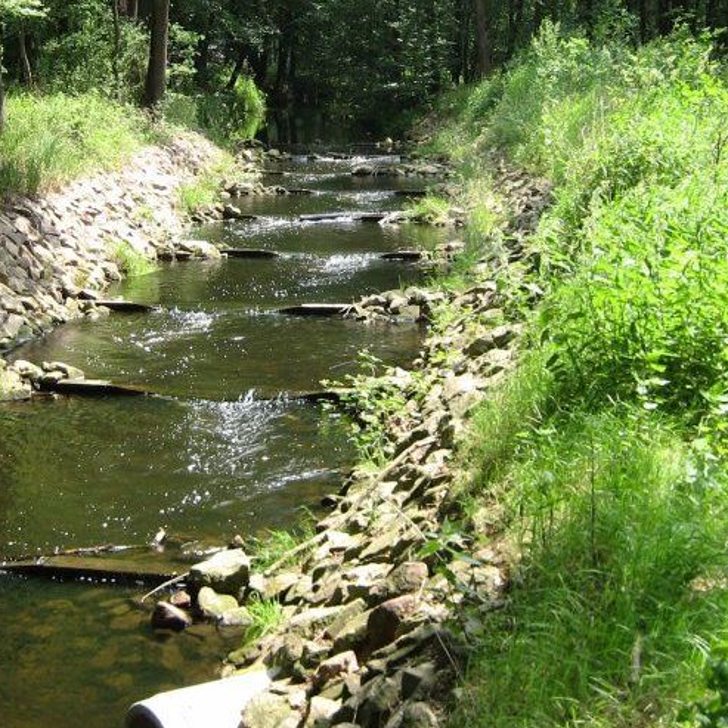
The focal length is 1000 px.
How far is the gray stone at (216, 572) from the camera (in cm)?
539.8
